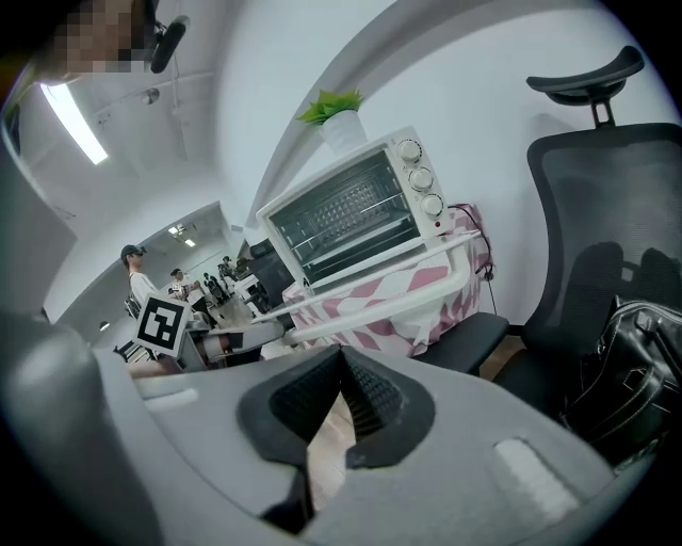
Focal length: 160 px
Q: In terms of distance from the camera, does point (374, 156) exceed point (260, 236)?
A: no
Q: Give me the depth of point (411, 382).
A: roughly 6.1 cm
Q: Next, the distance between point (391, 365) and the handle at pixel (418, 296).
A: roughly 10.8 cm
Q: Would you say point (326, 317) or the handle at pixel (418, 296) is farther from the camera?
A: point (326, 317)
Q: From the camera, how far is point (451, 347)?
A: roughly 22.1 cm
Q: Say the depth of point (391, 365).
A: roughly 7.8 cm
